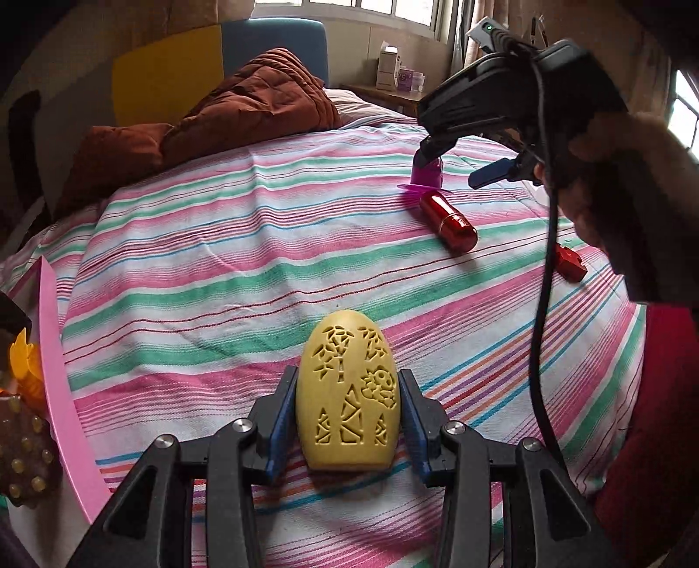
Estimate the distance between the camera and the surface at [412, 248]. 0.192m
whether the surface at [160, 196] is farther from the viewer than the surface at [211, 367]
(Y/N) Y
need distance the surface at [293, 247] to the surface at [480, 223] 0.180m
Which is the more distant of the surface at [480, 223] and the surface at [293, 247]? the surface at [480, 223]
